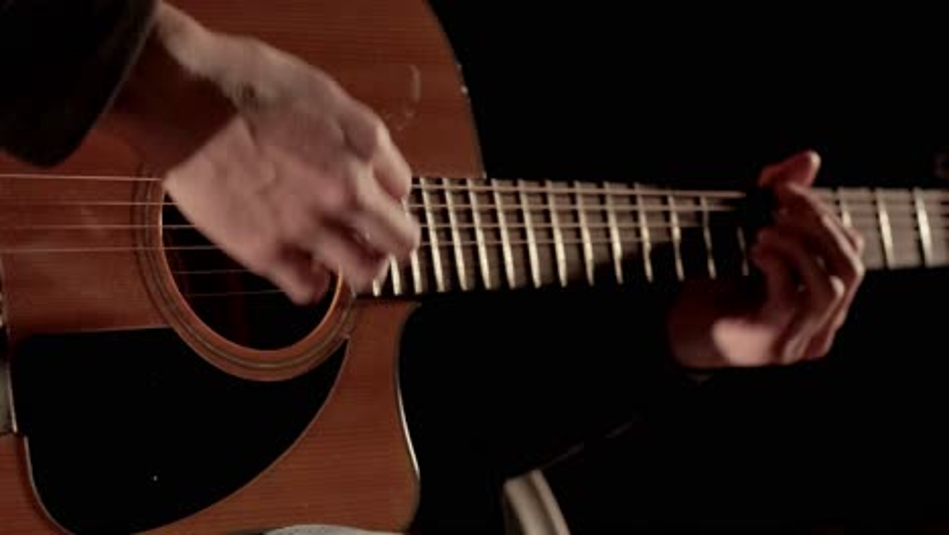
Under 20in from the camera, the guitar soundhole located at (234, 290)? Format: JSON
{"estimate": false}

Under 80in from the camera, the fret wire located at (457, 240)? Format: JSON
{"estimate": true}

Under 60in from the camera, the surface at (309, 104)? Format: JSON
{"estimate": true}

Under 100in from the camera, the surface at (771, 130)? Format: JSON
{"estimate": true}

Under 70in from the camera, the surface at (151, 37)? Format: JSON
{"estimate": true}

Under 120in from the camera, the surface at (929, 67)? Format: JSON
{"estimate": true}

